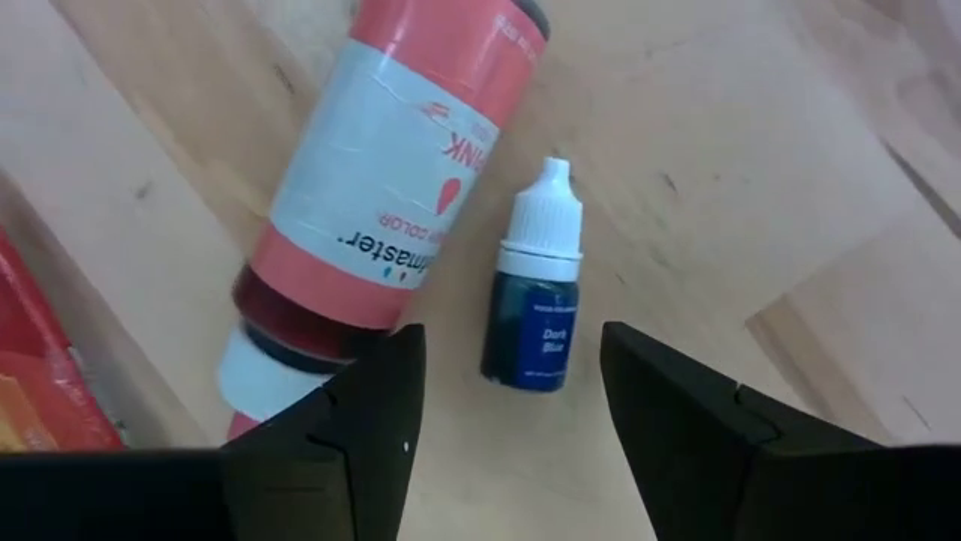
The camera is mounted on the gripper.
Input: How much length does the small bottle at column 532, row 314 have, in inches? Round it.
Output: 2in
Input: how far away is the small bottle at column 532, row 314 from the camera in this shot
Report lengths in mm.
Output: 96mm
